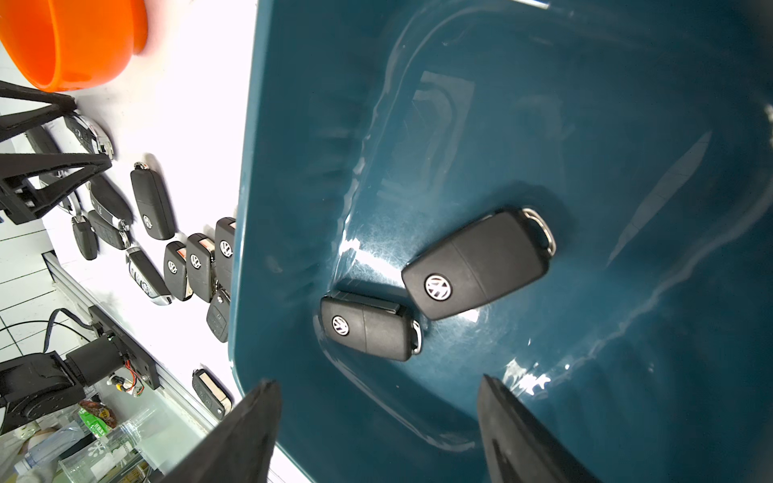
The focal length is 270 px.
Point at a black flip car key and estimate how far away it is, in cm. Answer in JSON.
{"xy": [489, 259], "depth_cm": 11.7}
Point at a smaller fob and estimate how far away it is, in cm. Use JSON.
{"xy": [226, 223], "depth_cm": 21.1}
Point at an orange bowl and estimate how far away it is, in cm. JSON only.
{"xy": [71, 42], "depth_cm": 15.6}
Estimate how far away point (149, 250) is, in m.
0.32
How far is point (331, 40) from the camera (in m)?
0.10
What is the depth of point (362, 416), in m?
0.19
